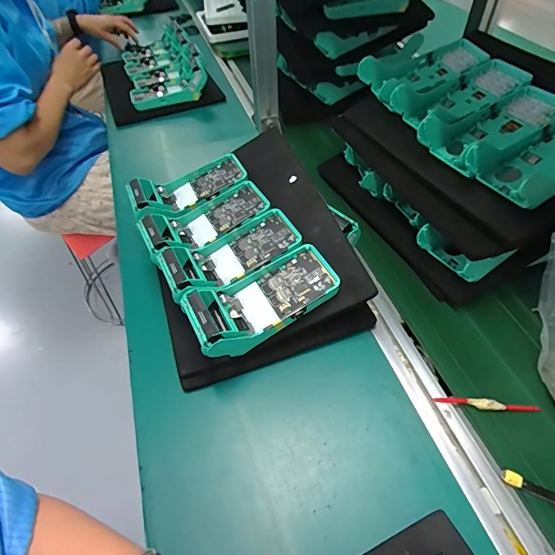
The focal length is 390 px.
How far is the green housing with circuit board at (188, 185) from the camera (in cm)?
59.4
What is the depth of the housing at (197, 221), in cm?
54.7
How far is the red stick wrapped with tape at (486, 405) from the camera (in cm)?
42.5
